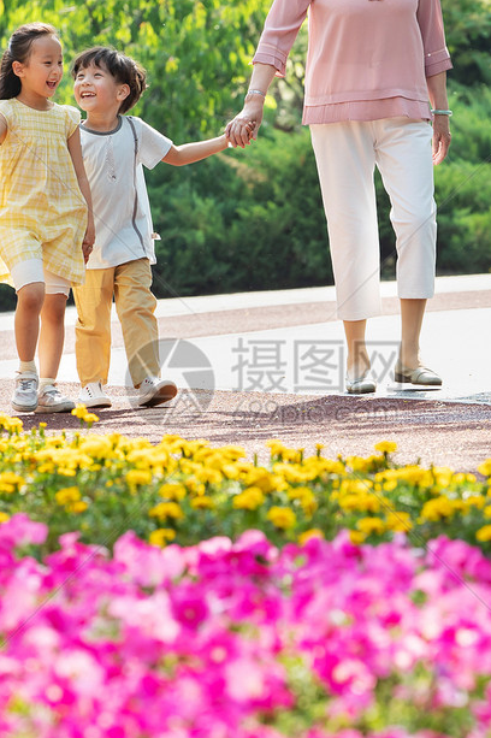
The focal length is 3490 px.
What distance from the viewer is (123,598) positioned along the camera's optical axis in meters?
6.28

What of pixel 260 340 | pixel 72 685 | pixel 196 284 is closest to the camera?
pixel 72 685

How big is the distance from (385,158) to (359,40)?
546mm

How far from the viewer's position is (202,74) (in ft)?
107

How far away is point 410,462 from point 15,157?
415 centimetres

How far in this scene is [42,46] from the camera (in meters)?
13.7

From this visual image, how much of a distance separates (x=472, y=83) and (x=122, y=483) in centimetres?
3910

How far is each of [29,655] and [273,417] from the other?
717 cm

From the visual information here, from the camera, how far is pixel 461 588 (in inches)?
252

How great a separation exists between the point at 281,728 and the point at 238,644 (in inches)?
24.8

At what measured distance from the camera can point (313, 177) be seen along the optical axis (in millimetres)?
32349

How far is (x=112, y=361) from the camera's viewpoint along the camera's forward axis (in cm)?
1818

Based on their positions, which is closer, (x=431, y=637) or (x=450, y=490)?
(x=431, y=637)

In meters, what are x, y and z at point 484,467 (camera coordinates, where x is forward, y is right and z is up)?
(8.73, 0.60, -0.25)

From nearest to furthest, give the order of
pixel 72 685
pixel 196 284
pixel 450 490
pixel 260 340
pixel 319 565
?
pixel 72 685
pixel 319 565
pixel 450 490
pixel 260 340
pixel 196 284

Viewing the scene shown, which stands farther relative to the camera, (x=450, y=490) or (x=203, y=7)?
(x=203, y=7)

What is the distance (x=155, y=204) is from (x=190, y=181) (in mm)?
1254

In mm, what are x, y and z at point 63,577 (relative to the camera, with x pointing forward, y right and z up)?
(6825, -356, -407)

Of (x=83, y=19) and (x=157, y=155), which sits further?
(x=83, y=19)

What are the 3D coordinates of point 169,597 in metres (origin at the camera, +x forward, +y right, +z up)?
(6.43, -0.14, -0.42)

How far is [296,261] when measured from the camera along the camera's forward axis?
32.0 m

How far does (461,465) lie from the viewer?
400 inches

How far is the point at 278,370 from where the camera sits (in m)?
16.0
